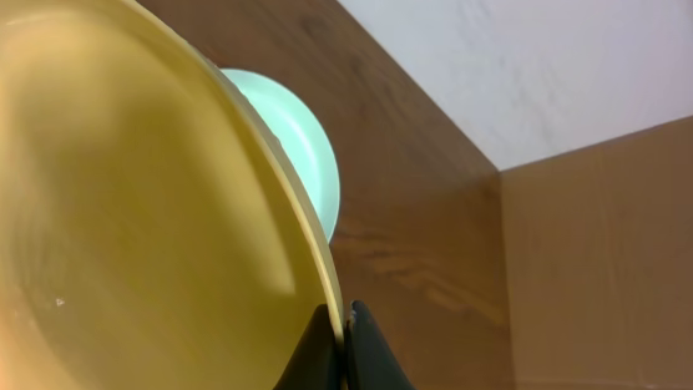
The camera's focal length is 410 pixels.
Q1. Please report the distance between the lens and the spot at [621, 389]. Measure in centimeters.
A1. ~59.6 cm

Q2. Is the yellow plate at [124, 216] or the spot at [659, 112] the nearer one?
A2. the yellow plate at [124, 216]

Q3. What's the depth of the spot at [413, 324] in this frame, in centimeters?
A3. ~51.0 cm

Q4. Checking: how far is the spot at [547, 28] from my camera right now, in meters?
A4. ~0.585 m

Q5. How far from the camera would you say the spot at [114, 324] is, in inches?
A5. ~5.3 in

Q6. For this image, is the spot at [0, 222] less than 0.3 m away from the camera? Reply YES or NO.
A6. YES

